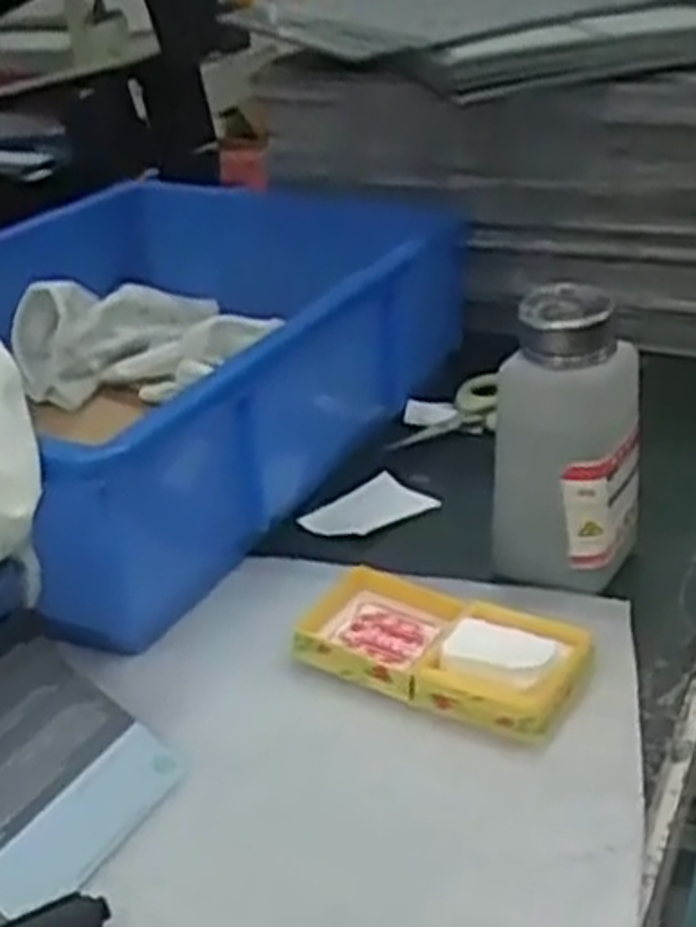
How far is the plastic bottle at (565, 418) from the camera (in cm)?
52.2
